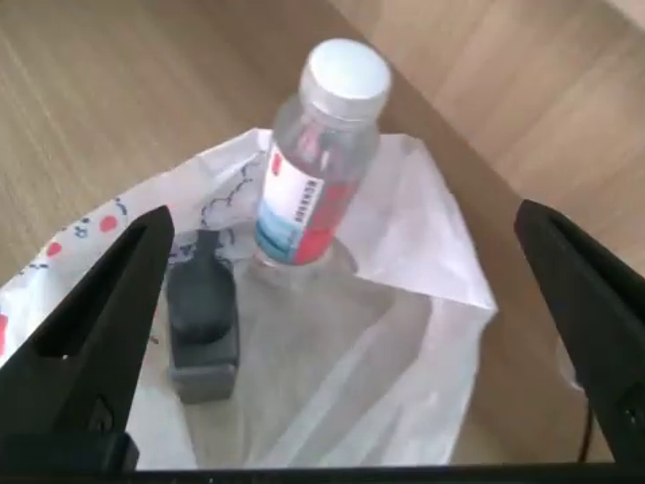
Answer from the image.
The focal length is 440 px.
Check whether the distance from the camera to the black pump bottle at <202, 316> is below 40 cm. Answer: yes
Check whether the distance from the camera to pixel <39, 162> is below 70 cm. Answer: yes
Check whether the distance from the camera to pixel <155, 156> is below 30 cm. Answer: no
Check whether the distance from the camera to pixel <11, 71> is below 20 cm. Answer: no
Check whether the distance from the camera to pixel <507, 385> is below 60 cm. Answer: yes
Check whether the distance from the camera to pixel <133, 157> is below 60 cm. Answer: yes
